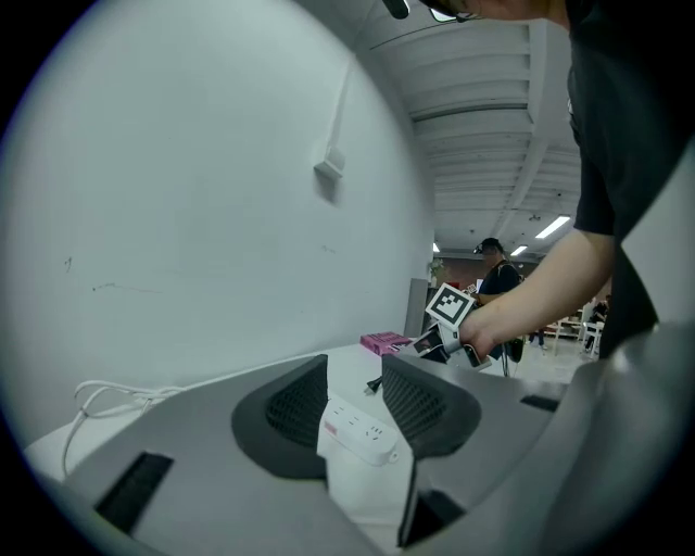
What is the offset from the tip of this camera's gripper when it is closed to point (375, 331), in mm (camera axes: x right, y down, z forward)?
(126, 230, 715)

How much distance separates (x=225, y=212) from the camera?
0.263 m

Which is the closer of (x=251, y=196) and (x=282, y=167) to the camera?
(x=251, y=196)

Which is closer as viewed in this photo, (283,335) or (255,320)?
(255,320)

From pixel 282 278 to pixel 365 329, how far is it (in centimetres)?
48.7

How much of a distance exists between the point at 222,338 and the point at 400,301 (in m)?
1.018

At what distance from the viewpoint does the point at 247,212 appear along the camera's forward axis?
0.977 ft

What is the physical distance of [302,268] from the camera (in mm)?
433

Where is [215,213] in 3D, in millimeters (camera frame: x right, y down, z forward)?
(-252, -121, 248)

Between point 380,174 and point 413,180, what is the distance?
63.3cm

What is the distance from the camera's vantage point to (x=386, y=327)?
0.936 meters

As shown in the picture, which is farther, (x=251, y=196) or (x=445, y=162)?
(x=445, y=162)

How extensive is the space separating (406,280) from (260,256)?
3.424 ft

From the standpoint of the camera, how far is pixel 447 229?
3682mm

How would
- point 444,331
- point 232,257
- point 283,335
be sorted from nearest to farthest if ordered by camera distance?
point 444,331, point 232,257, point 283,335

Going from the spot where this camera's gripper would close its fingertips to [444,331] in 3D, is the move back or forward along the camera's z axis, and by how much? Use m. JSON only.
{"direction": "forward", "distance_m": 0.139}

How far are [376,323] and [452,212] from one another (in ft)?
10.567

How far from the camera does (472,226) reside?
3.213 meters

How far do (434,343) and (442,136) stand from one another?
1854 mm

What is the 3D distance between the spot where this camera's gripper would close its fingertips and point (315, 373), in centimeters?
3.4

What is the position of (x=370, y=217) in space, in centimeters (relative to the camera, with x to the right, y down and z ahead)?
(9.4, -26.1, 68.9)

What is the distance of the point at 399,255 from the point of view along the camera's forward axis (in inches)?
39.62

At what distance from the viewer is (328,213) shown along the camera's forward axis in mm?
487

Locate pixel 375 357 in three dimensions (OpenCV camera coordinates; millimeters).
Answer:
(80, 250, 476)

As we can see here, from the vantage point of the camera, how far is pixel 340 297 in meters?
0.574

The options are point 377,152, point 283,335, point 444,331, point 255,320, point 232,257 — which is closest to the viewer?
point 444,331

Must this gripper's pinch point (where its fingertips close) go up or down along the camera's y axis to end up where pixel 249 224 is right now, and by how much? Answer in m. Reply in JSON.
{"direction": "up", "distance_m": 0.166}
